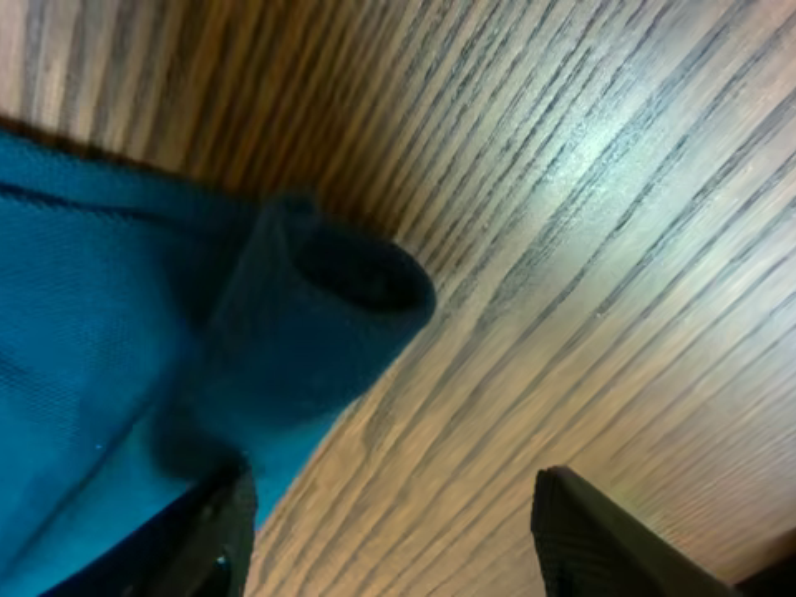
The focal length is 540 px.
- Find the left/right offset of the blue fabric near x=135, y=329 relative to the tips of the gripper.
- Left by 0.052 m.
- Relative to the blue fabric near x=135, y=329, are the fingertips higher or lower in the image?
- Lower.
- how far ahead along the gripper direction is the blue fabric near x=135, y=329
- 0.023 m.
